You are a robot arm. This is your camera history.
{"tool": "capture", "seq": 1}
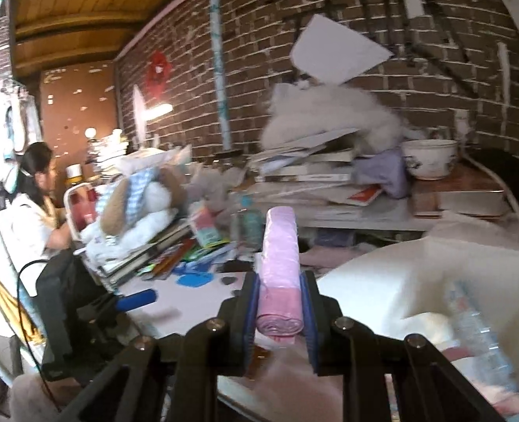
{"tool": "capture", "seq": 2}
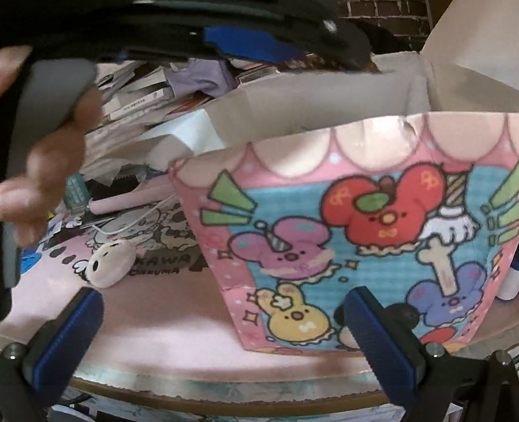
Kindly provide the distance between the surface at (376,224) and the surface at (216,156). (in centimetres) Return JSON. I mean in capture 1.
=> {"result_cm": 57.7}
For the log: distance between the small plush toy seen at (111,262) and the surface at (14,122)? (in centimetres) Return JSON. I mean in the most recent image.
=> {"result_cm": 21.7}
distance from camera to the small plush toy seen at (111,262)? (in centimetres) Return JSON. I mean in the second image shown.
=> {"result_cm": 25.0}
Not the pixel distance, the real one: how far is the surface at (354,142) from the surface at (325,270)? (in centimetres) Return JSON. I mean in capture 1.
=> {"result_cm": 30.2}
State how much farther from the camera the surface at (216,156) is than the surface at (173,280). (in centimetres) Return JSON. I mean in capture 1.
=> {"result_cm": 34.2}
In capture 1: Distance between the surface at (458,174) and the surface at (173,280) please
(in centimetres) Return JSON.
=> {"result_cm": 57.7}
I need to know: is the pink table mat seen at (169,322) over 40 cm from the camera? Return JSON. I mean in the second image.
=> {"result": false}
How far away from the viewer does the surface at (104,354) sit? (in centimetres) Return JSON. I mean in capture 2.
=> {"result_cm": 18.4}
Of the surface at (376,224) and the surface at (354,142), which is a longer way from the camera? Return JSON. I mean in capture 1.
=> {"result": "surface at (354,142)"}
